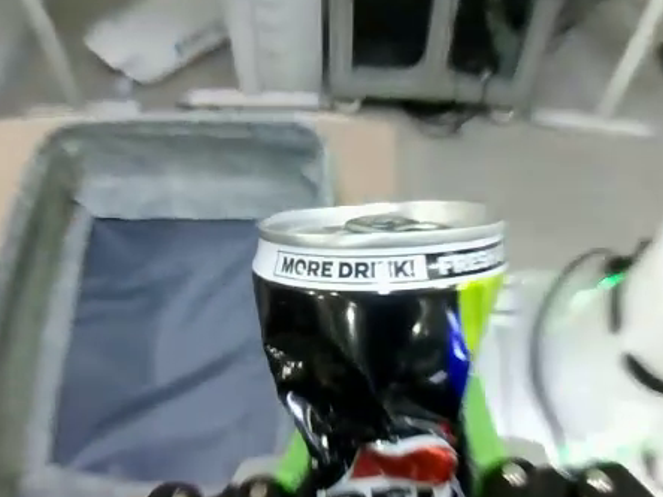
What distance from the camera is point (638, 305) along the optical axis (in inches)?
13.36

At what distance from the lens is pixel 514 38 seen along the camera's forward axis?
1424 mm

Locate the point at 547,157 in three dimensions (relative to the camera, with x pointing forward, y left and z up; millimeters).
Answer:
(1573, -667, 284)

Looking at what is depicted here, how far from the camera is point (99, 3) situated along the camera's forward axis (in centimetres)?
194.2

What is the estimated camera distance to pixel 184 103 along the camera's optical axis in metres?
1.653

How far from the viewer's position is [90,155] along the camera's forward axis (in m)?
0.395

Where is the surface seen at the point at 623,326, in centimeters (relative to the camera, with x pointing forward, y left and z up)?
(36.0, -21.7, -5.5)

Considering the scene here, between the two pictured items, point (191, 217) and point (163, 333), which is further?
point (191, 217)

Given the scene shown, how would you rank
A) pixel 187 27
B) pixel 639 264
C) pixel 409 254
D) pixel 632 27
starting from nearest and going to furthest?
pixel 409 254, pixel 639 264, pixel 187 27, pixel 632 27

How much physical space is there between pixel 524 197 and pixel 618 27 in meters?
1.184

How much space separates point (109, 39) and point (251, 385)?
1.752 metres

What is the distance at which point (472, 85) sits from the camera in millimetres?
1553

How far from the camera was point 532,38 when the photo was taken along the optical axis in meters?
1.373

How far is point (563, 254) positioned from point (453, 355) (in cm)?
143.3

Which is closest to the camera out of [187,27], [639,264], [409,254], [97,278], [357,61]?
[409,254]

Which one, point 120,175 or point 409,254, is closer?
point 409,254

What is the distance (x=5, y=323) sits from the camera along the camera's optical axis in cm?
31.6

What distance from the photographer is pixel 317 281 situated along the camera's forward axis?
0.108 meters

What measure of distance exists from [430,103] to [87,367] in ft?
4.884

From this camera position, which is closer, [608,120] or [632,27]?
[608,120]

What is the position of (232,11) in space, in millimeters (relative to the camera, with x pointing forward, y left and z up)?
(1383, 265, 658)

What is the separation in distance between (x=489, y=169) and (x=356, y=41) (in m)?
0.530

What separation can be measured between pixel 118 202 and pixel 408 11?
1.197 meters
